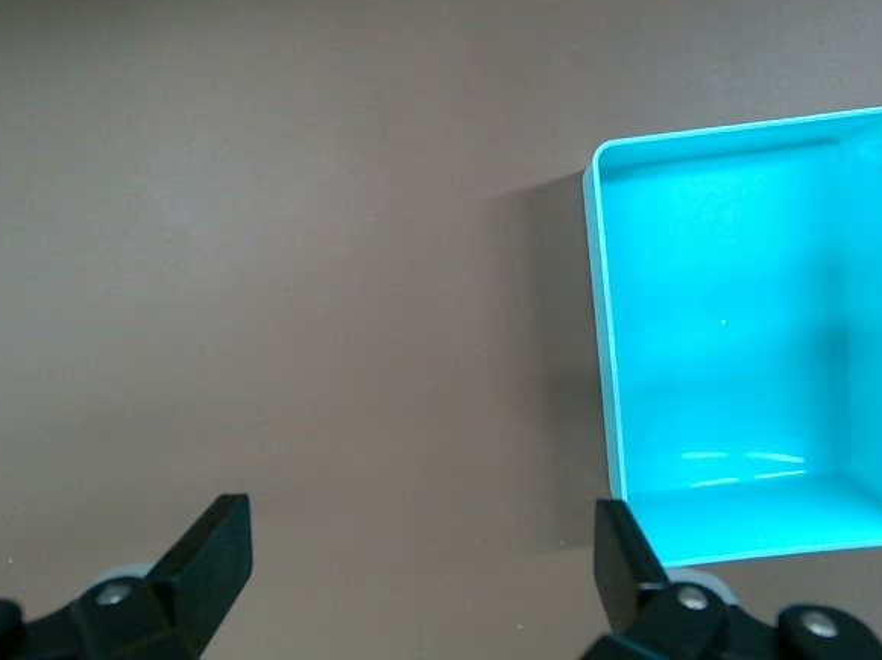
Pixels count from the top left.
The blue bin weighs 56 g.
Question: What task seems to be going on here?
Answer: unclear, gripper is empty

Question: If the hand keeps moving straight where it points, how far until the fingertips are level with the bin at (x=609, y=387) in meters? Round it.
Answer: ~0.30 m

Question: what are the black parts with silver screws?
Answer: gripper fingers

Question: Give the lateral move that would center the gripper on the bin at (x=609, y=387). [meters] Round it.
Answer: 0.13 m to the right

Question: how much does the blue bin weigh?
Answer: The blue bin weighs 56 g.

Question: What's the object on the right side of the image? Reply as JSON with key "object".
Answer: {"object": "blue plastic bin"}

